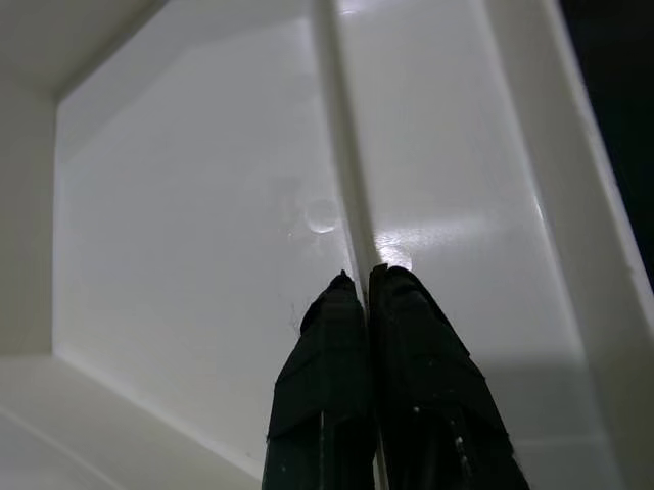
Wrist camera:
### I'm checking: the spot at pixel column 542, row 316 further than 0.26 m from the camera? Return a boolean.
False

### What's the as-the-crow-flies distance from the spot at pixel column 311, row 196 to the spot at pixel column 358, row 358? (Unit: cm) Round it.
Best guess: 7 cm.

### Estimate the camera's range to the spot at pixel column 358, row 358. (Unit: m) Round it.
The camera is 0.07 m from the spot at pixel column 358, row 358.

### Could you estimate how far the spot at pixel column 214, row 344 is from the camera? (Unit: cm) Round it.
Approximately 14 cm.

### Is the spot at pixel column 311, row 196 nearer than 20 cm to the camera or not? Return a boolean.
True

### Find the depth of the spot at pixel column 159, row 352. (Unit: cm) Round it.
Maybe 16 cm.

